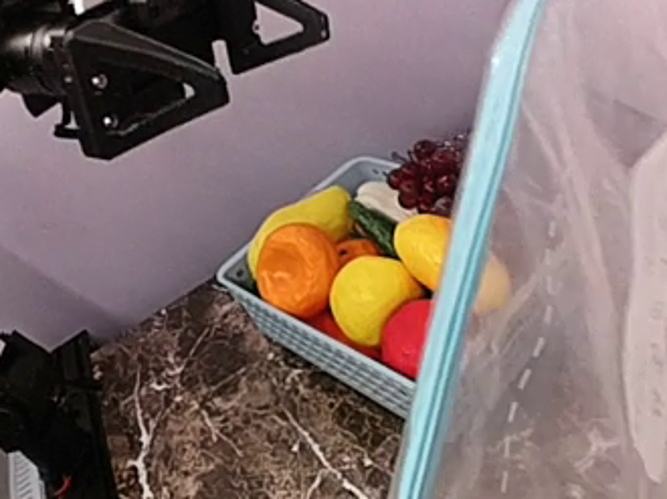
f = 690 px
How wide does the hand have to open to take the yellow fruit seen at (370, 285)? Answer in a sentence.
The yellow fruit seen at (370, 285) has a width of 70 millimeters.
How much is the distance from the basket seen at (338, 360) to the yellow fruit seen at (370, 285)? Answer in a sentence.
Taking depth into account, the basket seen at (338, 360) and the yellow fruit seen at (370, 285) are 68 millimeters apart.
